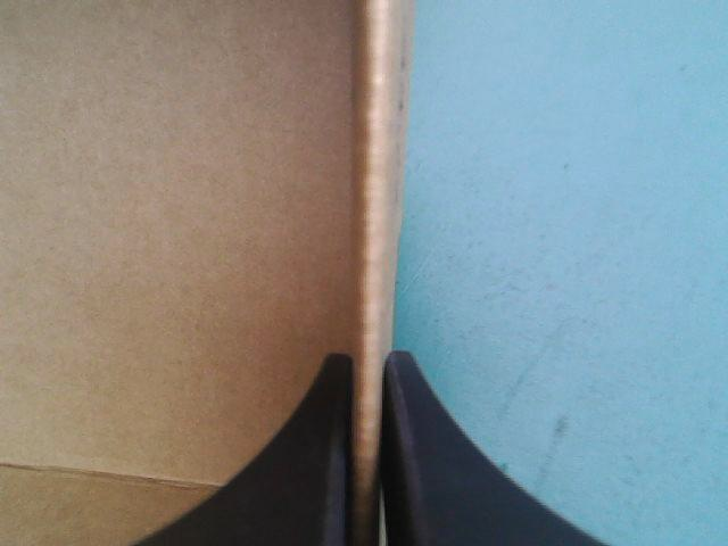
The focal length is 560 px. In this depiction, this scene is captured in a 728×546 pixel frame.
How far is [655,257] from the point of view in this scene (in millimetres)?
316

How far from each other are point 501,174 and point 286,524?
0.287 meters

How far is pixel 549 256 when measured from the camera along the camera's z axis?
0.320 metres

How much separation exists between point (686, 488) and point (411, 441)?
0.293m

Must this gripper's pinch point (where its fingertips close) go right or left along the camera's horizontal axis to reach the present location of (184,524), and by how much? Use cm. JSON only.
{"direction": "left", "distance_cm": 2.1}

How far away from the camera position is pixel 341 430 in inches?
3.47

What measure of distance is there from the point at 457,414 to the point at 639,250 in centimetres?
13.7

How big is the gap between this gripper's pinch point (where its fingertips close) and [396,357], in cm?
1.3

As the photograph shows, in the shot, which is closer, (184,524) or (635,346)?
(184,524)

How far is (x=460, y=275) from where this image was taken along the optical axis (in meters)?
0.322

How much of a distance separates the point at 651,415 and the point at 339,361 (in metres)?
0.262

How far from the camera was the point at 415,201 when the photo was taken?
32.8 cm

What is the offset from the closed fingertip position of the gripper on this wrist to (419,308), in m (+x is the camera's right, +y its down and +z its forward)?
(0.031, 0.004, 0.200)

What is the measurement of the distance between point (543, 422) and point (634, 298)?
0.086 m

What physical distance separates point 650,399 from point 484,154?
16.3 centimetres

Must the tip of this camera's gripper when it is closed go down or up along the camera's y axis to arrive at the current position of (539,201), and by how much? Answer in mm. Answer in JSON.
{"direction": "up", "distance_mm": 58}

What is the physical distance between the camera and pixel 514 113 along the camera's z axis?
1.077 ft

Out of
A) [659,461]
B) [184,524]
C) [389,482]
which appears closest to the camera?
[184,524]

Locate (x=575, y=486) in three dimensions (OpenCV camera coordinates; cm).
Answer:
(11.5, 13.0, 30.7)

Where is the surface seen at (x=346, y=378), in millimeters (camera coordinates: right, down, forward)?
(-3, 25, 105)

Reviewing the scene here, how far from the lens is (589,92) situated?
1.070 feet

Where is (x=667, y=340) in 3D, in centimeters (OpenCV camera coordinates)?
(16.7, 5.2, 31.2)

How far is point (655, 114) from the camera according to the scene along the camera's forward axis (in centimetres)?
32.3

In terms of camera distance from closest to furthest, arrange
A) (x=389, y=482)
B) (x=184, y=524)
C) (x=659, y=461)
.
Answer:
(x=184, y=524), (x=389, y=482), (x=659, y=461)

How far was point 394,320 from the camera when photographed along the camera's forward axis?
1.058 feet

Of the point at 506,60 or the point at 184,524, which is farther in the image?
the point at 506,60

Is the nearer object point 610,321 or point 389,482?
point 389,482
